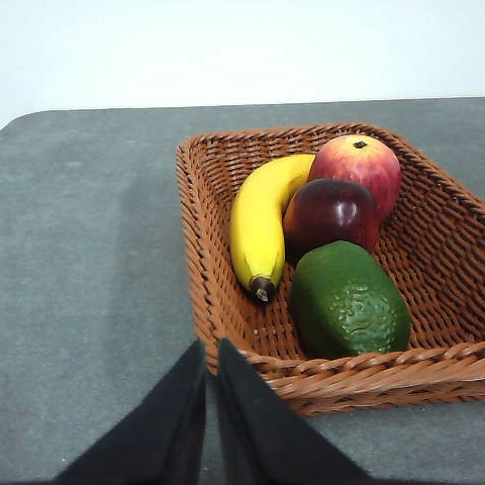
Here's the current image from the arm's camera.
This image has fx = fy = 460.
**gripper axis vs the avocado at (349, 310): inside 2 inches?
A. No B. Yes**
A. No

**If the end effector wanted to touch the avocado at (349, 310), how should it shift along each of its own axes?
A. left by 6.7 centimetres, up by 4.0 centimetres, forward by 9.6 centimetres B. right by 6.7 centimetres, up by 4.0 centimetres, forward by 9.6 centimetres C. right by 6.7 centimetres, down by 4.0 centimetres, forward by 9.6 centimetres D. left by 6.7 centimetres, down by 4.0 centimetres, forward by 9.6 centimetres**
C. right by 6.7 centimetres, down by 4.0 centimetres, forward by 9.6 centimetres

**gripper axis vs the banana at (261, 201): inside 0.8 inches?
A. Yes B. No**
B. No

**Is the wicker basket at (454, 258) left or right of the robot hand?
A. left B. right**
B. right

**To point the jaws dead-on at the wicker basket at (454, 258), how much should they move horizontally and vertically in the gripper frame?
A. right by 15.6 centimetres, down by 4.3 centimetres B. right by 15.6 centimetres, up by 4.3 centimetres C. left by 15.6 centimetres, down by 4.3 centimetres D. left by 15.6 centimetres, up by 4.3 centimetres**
A. right by 15.6 centimetres, down by 4.3 centimetres

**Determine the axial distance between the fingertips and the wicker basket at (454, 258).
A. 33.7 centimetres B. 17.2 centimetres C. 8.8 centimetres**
B. 17.2 centimetres

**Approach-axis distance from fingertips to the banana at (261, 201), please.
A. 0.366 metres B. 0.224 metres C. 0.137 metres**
B. 0.224 metres

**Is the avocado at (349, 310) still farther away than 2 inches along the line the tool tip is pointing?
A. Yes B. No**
A. Yes

